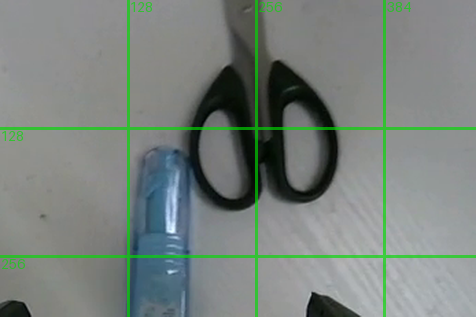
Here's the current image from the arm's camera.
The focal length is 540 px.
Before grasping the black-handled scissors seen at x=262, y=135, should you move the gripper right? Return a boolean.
True
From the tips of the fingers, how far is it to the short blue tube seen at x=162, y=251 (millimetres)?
74
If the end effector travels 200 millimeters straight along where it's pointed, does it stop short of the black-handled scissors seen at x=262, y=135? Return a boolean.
False
